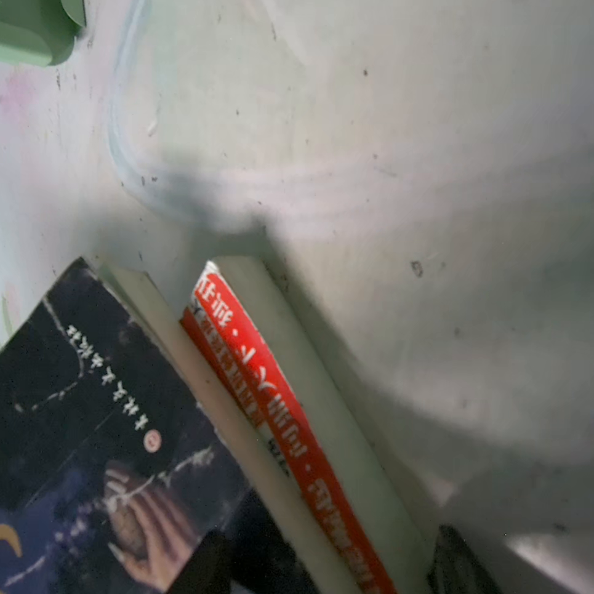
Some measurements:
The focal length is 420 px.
If the image is turned a quarter turn clockwise, does the purple book seen at <45, 439> end up lower or higher than the red comic seen at <260, 386>?
higher
Suppose the image is mirrored across its vertical midline. Is the purple book seen at <45, 439> then left or right of centre?
right
